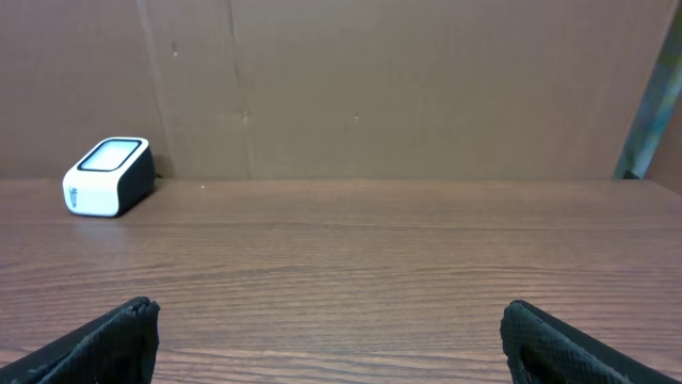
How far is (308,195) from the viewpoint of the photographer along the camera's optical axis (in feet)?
1.90

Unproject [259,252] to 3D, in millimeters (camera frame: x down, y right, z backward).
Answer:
(78, -99, -436)

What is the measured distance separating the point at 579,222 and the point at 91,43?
0.80 m

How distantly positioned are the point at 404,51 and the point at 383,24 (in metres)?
0.05

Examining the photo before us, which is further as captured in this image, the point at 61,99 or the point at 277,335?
the point at 61,99

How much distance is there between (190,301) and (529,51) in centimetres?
59.3

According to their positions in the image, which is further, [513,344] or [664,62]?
[664,62]

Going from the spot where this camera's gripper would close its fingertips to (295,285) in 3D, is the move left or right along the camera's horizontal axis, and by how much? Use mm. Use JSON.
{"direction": "left", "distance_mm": 46}

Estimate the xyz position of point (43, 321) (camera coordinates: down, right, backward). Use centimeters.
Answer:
(12.8, -28.8, -33.4)

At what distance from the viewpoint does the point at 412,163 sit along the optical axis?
628 millimetres

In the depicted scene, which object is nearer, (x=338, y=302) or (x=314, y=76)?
(x=338, y=302)

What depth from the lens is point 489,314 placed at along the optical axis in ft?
1.11

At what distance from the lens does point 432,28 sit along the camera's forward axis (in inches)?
20.89

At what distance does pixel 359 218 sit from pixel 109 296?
32.0cm

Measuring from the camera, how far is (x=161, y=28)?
0.54 metres

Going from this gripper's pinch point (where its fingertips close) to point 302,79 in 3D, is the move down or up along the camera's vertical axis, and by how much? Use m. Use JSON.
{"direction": "up", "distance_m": 0.218}

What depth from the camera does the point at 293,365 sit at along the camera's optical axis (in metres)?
0.29

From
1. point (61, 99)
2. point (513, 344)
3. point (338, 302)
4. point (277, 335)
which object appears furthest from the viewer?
point (61, 99)

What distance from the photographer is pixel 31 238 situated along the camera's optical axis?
470 mm

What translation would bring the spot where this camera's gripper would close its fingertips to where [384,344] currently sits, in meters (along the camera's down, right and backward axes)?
(0.102, 0.041, -0.212)

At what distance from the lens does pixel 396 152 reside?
24.34 inches

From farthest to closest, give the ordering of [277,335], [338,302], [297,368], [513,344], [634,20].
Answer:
[634,20] > [338,302] > [277,335] > [297,368] > [513,344]

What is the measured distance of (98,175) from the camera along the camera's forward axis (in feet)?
1.65

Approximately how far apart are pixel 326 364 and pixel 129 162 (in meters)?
0.43

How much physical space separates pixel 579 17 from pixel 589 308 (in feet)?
1.42

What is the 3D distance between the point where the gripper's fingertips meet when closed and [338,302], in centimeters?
27.1

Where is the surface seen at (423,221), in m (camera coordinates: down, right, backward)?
(0.044, 0.124, -0.501)
